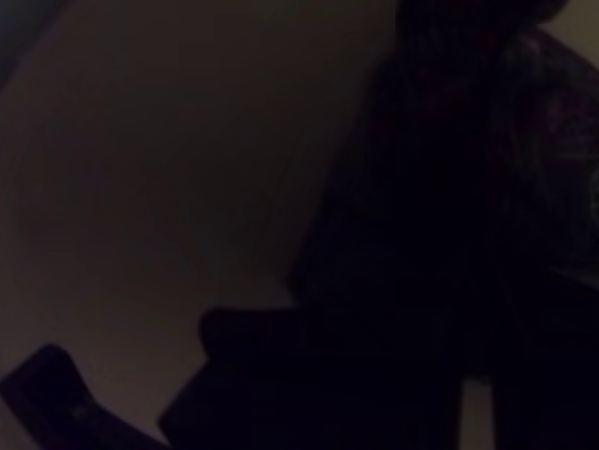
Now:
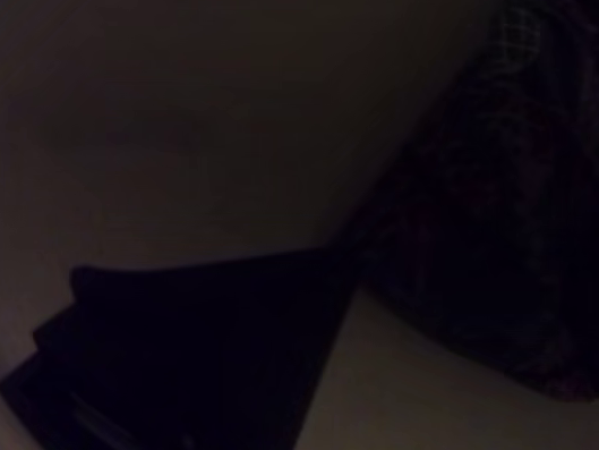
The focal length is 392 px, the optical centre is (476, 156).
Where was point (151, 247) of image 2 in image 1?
[180, 338]
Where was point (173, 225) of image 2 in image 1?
[197, 319]
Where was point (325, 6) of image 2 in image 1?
[298, 123]
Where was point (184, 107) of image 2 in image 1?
[193, 221]
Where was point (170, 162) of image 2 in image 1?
[188, 268]
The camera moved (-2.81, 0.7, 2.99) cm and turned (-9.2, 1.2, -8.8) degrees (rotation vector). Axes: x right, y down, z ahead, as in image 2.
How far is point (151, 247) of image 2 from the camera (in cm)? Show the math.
In image 1: (180, 338)
Lens distortion: too large to triangulate
Depth by eye ≈ 13.4 cm
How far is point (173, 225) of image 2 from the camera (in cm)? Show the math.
In image 1: (197, 319)
Lens distortion: too large to triangulate
Depth by eye ≈ 14.1 cm
